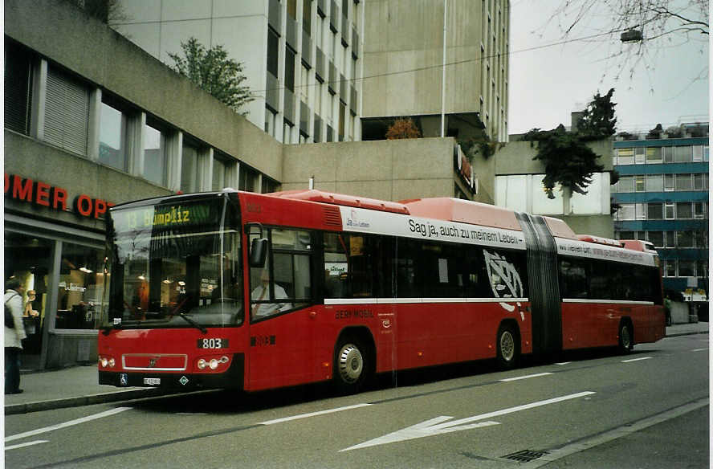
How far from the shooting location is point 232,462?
6832 mm

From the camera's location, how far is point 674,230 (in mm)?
10750

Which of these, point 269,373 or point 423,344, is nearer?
point 269,373

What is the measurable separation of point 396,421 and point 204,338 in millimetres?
2701

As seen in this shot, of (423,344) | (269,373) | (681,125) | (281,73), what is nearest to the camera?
(681,125)

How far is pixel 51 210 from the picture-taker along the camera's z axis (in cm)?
1543

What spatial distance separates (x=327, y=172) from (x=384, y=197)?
2.28 meters

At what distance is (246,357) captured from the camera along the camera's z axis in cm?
1021

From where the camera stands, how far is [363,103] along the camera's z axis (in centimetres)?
4222

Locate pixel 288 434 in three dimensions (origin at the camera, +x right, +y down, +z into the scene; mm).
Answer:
(-706, 2083, 8250)

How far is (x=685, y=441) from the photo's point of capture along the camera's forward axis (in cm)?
785

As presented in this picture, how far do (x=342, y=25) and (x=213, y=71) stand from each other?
14688 millimetres

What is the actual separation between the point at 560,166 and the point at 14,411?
116ft

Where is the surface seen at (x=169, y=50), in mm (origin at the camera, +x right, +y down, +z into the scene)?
(-6111, -6032, 25969)

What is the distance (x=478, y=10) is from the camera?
44406 mm

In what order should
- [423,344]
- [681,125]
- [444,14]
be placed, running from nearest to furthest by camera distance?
[681,125], [423,344], [444,14]

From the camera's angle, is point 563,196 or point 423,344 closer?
point 423,344

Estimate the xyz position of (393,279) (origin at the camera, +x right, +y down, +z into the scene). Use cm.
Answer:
(62, 75, 1327)

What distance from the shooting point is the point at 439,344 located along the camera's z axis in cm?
1434

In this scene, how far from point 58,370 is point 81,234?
283 centimetres

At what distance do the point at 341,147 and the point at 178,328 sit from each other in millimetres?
19166

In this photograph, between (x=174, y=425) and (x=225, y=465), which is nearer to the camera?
(x=225, y=465)

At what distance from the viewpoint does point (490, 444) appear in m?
7.69
